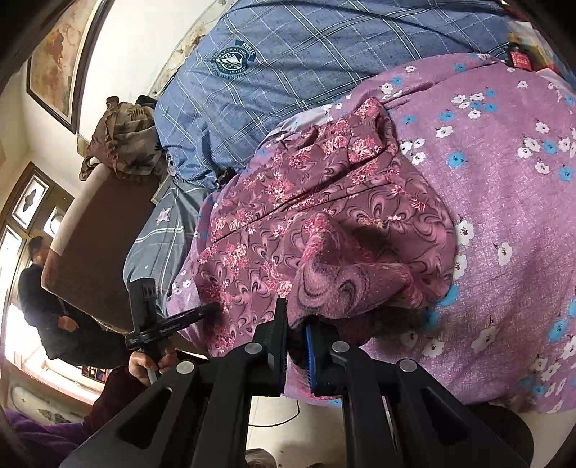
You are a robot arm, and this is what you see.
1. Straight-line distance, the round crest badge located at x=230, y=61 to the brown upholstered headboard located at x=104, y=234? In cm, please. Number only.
79.0
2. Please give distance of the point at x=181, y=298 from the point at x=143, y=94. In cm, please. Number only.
113.6
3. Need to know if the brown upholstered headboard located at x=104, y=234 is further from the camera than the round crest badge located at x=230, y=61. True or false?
True.
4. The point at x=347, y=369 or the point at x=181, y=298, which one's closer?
point at x=347, y=369
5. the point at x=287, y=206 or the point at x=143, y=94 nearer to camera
point at x=287, y=206
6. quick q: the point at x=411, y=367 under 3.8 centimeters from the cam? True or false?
False.
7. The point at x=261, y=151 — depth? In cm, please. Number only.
57.9
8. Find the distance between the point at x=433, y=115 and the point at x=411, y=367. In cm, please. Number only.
33.7
